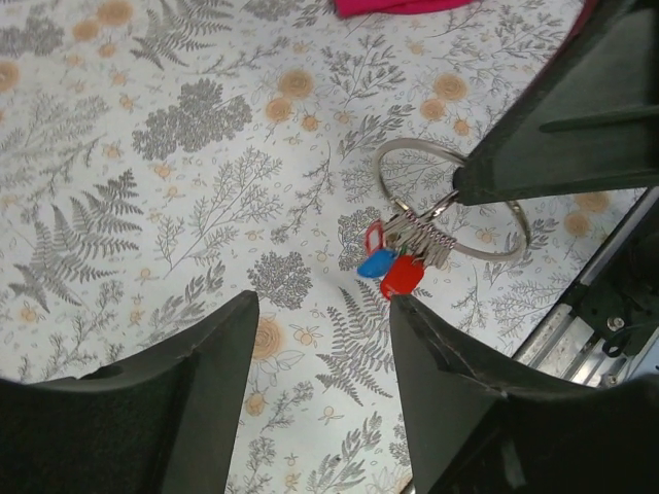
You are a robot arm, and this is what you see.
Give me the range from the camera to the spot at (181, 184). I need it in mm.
Maybe 412 millimetres.

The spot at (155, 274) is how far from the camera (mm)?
The depth is 383 millimetres.

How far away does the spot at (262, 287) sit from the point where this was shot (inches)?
About 15.2 inches from the camera.

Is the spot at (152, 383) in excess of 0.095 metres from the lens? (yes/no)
no

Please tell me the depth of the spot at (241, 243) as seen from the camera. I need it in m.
About 0.398 metres.

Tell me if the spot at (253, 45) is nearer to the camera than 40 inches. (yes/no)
yes

